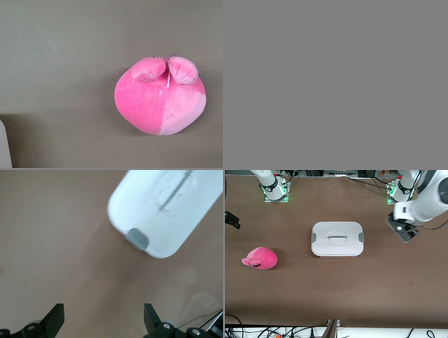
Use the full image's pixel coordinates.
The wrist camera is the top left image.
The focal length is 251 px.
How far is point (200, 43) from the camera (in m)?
0.567
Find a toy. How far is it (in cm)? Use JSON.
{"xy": [160, 96], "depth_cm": 44.9}
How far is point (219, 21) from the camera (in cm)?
55.9
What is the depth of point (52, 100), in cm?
59.4
